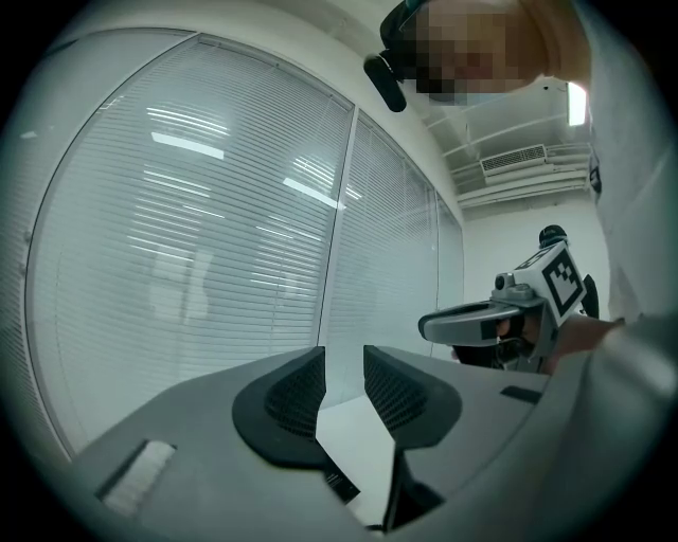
<question>i need the depth for the surface at (x=405, y=173)</question>
<answer>about 103 cm</answer>
<question>i need the depth for the surface at (x=439, y=188)</question>
<answer>about 141 cm</answer>
<question>i need the depth for the surface at (x=255, y=160)</question>
<answer>about 44 cm</answer>
